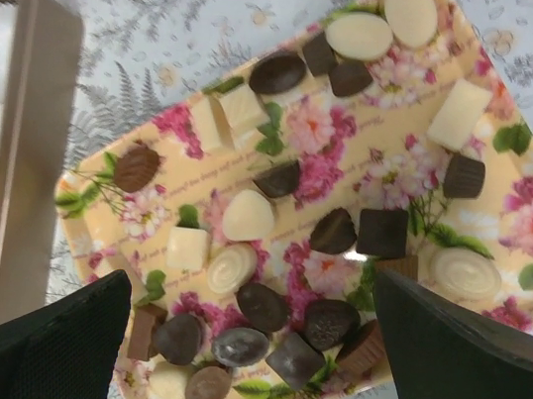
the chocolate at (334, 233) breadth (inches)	1
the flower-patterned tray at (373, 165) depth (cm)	26
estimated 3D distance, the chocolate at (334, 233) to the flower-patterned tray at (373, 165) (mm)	51
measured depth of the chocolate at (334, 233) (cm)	25
